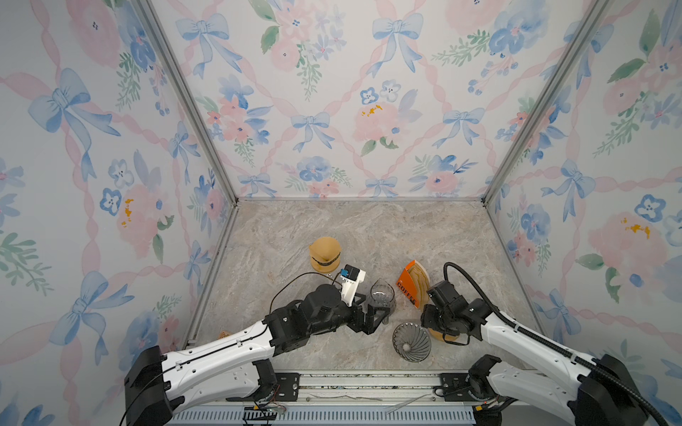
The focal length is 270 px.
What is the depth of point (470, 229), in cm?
114.0
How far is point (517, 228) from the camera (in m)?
1.08
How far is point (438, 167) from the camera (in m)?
1.16
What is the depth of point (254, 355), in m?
0.50
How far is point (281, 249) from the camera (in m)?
1.07
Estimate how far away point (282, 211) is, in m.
1.20
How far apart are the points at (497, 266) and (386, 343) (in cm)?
54.0
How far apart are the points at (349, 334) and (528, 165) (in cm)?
91.1
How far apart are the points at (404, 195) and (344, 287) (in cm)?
76.9
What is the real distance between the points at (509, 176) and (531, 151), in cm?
14.8
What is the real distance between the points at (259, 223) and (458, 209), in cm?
89.8
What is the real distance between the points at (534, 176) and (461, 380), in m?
0.77
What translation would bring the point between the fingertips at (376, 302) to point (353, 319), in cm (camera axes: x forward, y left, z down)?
-8.0, 6.5, 1.5
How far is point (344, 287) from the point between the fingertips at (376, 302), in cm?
12.3
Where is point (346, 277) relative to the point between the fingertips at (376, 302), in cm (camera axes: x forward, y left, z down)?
-7.0, 8.0, -8.1
